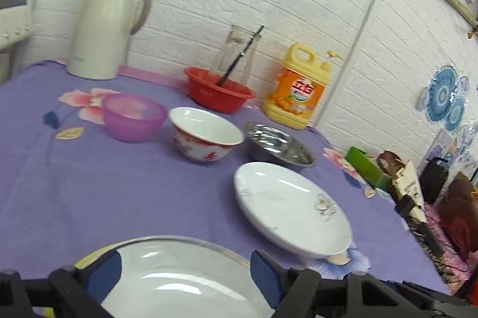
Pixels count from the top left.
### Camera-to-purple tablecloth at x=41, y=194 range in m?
About 0.249 metres

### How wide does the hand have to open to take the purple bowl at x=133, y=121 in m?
About 0.089 metres

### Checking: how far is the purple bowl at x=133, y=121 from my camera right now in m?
About 0.356 metres

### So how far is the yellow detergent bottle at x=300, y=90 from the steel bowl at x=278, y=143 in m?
About 0.294 metres

